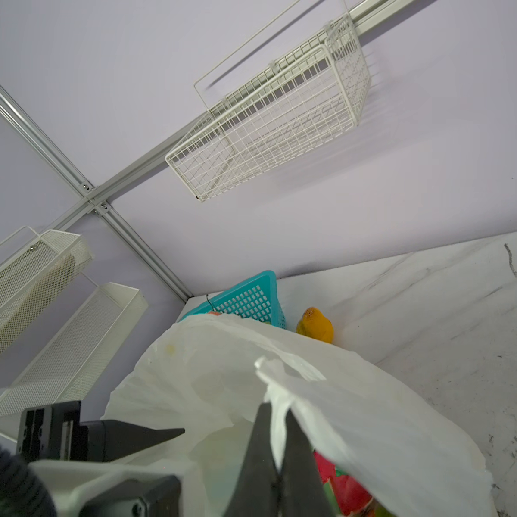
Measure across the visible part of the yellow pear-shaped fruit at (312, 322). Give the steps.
True size ≈ 6.2 cm
Endpoints: (300, 318), (333, 329)
Size in the image = √((333 − 300)² + (329 − 318)²) = 35 px
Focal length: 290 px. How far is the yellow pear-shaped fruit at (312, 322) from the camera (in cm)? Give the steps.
Distance from the camera = focal length × true size / size in the image = 290 × 6.2 / 35 = 51.4 cm
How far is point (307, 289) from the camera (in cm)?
66.3
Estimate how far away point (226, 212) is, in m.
0.695
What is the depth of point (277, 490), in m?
0.062
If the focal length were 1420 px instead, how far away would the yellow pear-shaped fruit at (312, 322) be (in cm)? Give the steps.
Distance from the camera = focal length × true size / size in the image = 1420 × 6.2 / 35 = 251.5 cm
